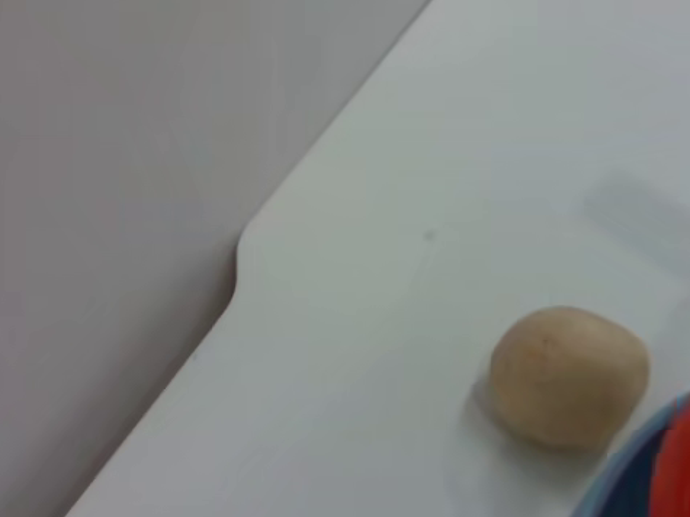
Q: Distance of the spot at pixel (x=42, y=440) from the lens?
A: Close to 38.6 cm.
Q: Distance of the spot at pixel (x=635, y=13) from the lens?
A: Close to 59.2 cm.
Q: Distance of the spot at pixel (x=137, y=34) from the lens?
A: Close to 36.8 cm.
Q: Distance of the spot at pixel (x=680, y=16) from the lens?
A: Close to 58.2 cm.
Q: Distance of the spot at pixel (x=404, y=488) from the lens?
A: Close to 36.4 cm.
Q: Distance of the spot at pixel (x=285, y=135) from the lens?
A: Close to 50.4 cm.
